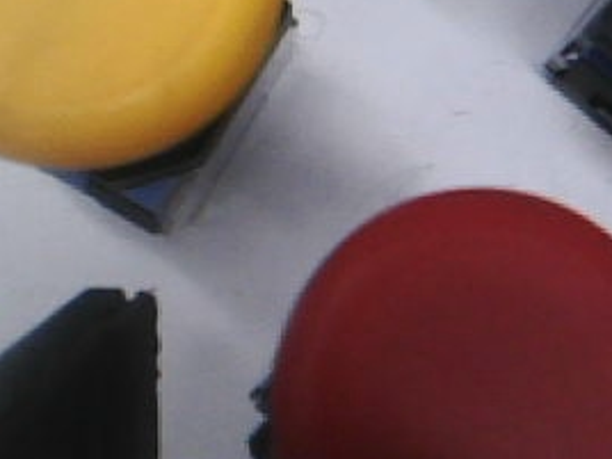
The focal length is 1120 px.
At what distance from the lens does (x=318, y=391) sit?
3.91 inches

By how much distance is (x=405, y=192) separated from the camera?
17.6 centimetres

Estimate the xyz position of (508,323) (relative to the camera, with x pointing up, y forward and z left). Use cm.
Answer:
(-0.8, 9.9, -1.8)

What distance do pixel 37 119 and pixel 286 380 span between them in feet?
0.104

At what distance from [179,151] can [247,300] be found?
0.040 metres

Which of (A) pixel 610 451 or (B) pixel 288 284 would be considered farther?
(B) pixel 288 284

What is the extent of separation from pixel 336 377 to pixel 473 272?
0.015 m

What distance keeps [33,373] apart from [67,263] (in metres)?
0.076

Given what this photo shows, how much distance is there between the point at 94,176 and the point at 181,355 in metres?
0.040

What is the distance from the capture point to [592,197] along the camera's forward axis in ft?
0.582

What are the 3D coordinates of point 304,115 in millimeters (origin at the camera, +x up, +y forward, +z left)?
(18, 177, 0)

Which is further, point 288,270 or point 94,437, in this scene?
point 288,270

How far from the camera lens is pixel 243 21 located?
103 mm

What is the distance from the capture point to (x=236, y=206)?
0.576 feet

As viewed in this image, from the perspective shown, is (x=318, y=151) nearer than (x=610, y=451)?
No

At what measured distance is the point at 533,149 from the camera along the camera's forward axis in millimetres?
178

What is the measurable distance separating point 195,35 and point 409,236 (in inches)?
1.06

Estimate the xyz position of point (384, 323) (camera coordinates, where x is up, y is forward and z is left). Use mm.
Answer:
(-8, 99, -7)

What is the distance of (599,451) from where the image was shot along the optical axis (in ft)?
0.324

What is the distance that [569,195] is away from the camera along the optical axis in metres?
0.177

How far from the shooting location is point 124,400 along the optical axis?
0.115 metres
